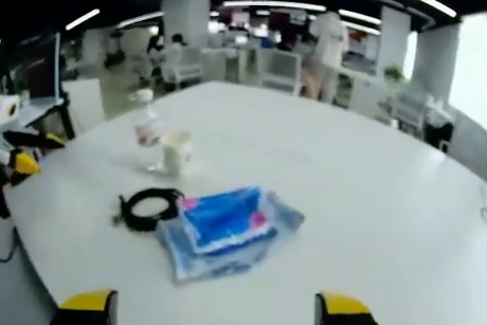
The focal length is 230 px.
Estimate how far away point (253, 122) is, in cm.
69.3
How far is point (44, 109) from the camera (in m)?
0.548
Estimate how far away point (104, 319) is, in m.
0.075
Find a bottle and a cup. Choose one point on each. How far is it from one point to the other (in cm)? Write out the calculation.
Bottle: pixel (148, 125), depth ≈ 42.5 cm
Cup: pixel (176, 144), depth ≈ 45.2 cm
Gap in the image plane ≈ 6.4 cm
Depth gap = 45.2 − 42.5 = 2.7 cm
Distance = √(gap in the image plane² + depth gap²) = √(6.4² + 2.7²) = 6.9 cm
